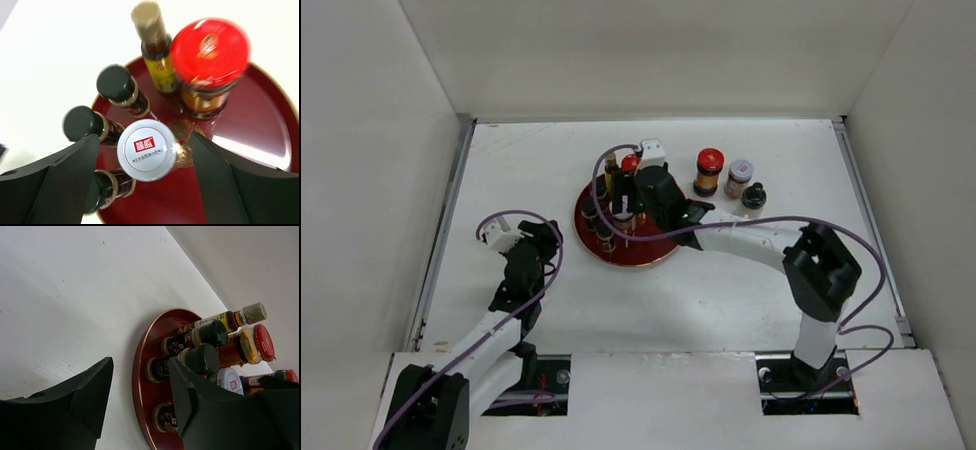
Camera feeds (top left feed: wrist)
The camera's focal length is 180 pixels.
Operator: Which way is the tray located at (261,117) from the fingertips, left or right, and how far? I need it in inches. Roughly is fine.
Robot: 6 inches right.
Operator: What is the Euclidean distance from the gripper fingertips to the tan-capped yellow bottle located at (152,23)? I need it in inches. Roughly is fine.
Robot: roughly 4 inches
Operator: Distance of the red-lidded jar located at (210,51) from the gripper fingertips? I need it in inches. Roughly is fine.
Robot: 4 inches from the fingertips.
